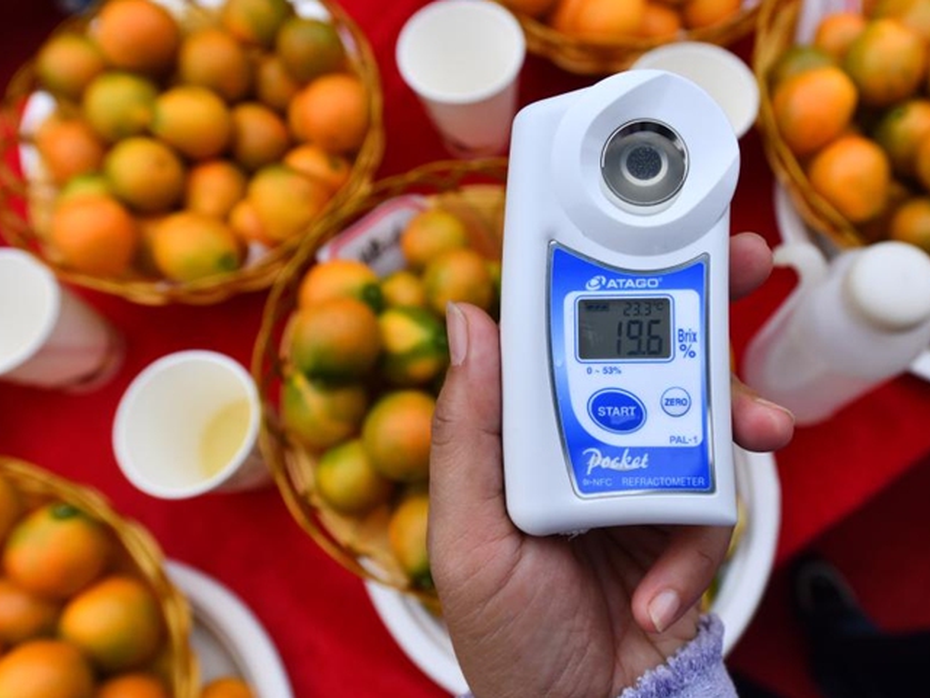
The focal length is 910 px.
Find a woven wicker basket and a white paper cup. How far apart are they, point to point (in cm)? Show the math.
Woven wicker basket: at (269, 361), depth ≈ 52.5 cm
White paper cup: at (188, 426), depth ≈ 49.5 cm
Gap in the image plane ≈ 5.0 cm
Depth gap = 52.5 - 49.5 = 3.0 cm
Distance = √(gap in the image plane² + depth gap²) = √(5.0² + 3.0²) = 5.8 cm
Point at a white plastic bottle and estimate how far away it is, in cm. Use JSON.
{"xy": [844, 326], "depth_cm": 43.7}
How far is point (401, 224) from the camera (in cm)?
50.7
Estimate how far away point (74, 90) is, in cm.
53.5
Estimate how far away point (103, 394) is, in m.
0.543
